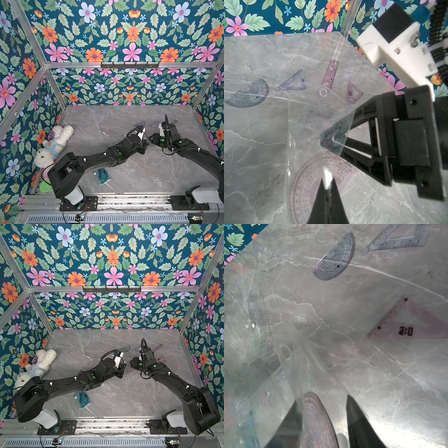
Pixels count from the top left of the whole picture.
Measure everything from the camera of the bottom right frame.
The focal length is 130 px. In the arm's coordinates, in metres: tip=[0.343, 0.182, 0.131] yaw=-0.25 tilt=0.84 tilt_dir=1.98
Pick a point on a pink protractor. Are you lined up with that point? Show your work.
Pink protractor: at (316, 417)
Where the gripper would land if it went straight down: (366, 380)
Offset right in the image ~ -0.094 m
Offset up in the image ~ -0.073 m
Image right, in the arm's axes = (cos(yaw), sin(yaw)) = (cos(-0.25), sin(-0.25)) = (0.969, -0.247)
Image up, in the arm's axes = (-sin(yaw), cos(yaw)) = (0.247, 0.969)
Move = offset right * image right + offset up * image up = -0.094 * (0.969, -0.247) + (-0.073) * (0.247, 0.969) = (-0.109, -0.048) m
Goal = tip + move = (0.343, 0.182) + (-0.109, -0.048) = (0.234, 0.134) m
Distance to move = sqrt((-0.109)**2 + (-0.048)**2) = 0.119 m
Lined up (within 0.02 m)? 0.119 >= 0.02, so no
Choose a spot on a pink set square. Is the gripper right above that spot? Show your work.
Pink set square: at (415, 326)
Where the gripper would land if it went straight down: (366, 380)
Offset right in the image ~ 0.067 m
Offset up in the image ~ 0.070 m
Image right, in the arm's axes = (cos(yaw), sin(yaw)) = (cos(-0.25), sin(-0.25)) = (0.969, -0.247)
Image up, in the arm's axes = (-sin(yaw), cos(yaw)) = (0.247, 0.969)
Move = offset right * image right + offset up * image up = 0.067 * (0.969, -0.247) + 0.070 * (0.247, 0.969) = (0.082, 0.051) m
Goal = tip + move = (0.343, 0.182) + (0.082, 0.051) = (0.425, 0.233) m
Distance to move = sqrt(0.082**2 + 0.051**2) = 0.097 m
Lined up (within 0.02 m)? 0.097 >= 0.02, so no
